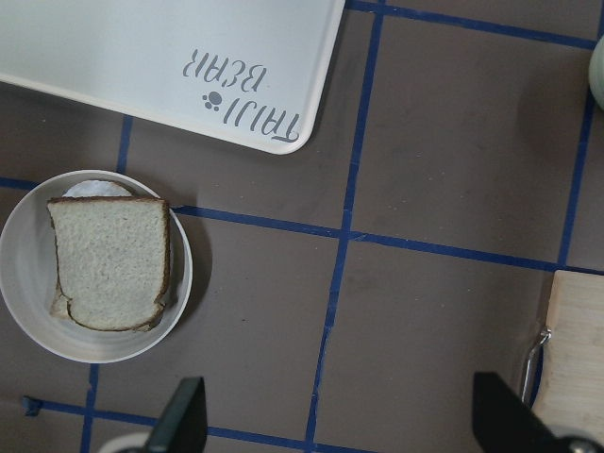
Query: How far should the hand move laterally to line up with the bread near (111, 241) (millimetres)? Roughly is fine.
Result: left 201 mm
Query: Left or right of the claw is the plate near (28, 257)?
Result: left
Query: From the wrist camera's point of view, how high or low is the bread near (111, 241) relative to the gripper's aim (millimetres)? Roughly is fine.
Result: up 13 mm
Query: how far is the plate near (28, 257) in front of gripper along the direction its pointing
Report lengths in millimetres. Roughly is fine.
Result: 307 mm
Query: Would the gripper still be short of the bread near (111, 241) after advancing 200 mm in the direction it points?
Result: yes
